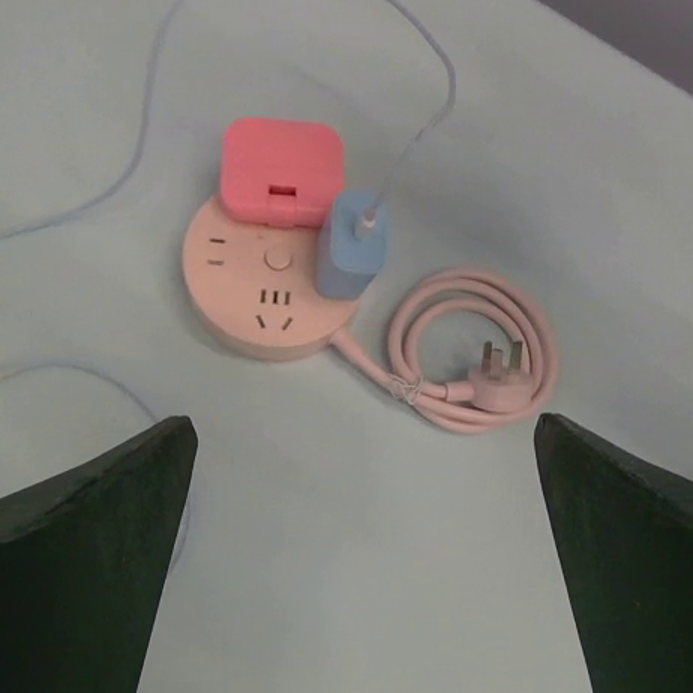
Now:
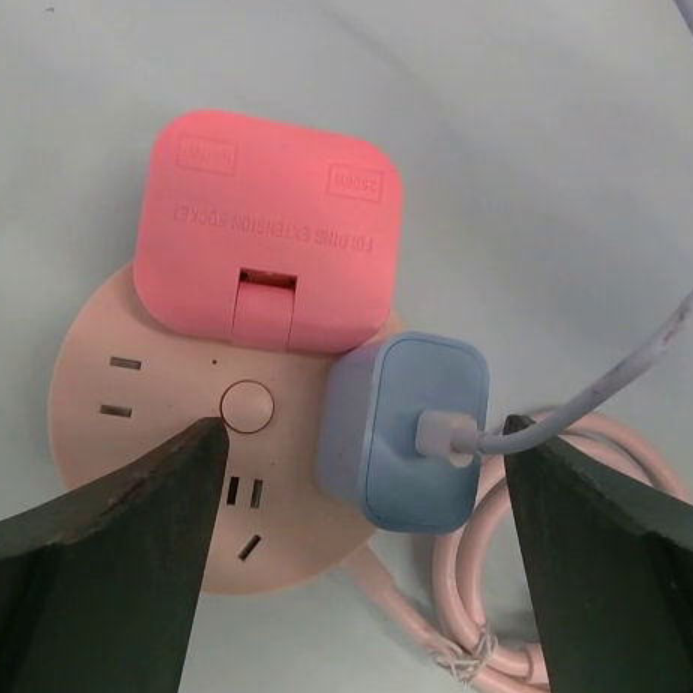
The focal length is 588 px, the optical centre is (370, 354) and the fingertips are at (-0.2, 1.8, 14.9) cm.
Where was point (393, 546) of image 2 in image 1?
[367, 341]
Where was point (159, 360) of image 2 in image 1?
[233, 238]
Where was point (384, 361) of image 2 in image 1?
[336, 202]
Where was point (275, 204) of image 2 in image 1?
[283, 155]
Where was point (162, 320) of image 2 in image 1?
[234, 213]
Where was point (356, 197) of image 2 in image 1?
[320, 148]
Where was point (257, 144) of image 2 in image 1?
[273, 130]
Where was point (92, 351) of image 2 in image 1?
[201, 236]
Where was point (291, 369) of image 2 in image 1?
[299, 239]
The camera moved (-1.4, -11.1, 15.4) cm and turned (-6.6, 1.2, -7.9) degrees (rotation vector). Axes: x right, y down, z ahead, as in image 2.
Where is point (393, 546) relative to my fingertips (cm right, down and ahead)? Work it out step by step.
Same point in image 1: (367, 341)
Lens distortion: small
Corrected for the turn = (367, 341) rotated by (6.6, -1.2, 7.9) degrees = (361, 272)
Disparity in y = 272 - 546 = -274 px
Pixels from centre = 272 - 354 = -82 px
Depth = (focal length * move down - pixels from centre * move ahead) / disparity = (588 * (-11.1) - (-82) * 15.4) / (-274) = (-6526.8 - (-1262.8)) / (-274) = -5264 / (-274) = 19.2 cm
Right of the camera = (x - centre x) * depth / focal length = (393 - 370) * 19.2 / 588 = 0.8 cm
Down from the camera = (y - centre y) * depth / focal length = (546 - 354) * 19.2 / 588 = 6.3 cm
Offset = (right, down, depth) - fingertips = (0.8, 6.3, 19.2) - (-0.2, 1.8, 14.9) = (1.0, 4.5, 4.3) cm
Is that point where the fingertips would close? no
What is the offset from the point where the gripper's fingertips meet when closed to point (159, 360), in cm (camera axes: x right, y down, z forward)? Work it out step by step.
Same point in image 1: (233, 238)
Lens distortion: small
Corrected for the turn = (233, 238) rotated by (6.6, -1.2, 7.9) degrees = (238, 146)
Disparity in y = 146 - 360 = -214 px
Pixels from centre = 146 - 354 = -208 px
Depth = (focal length * move down - pixels from centre * move ahead) / disparity = (588 * (-11.1) - (-208) * 15.4) / (-214) = (-6526.8 - (-3203.2)) / (-214) = -3323.6 / (-214) = 15.5 cm
Right of the camera = (x - centre x) * depth / focal length = (159 - 370) * 15.5 / 588 = -5.6 cm
Down from the camera = (y - centre y) * depth / focal length = (360 - 354) * 15.5 / 588 = 0.2 cm
Offset = (right, down, depth) - fingertips = (-5.6, 0.2, 15.5) - (-0.2, 1.8, 14.9) = (-5.4, -1.6, 0.6) cm
Is that point where the fingertips would close? no
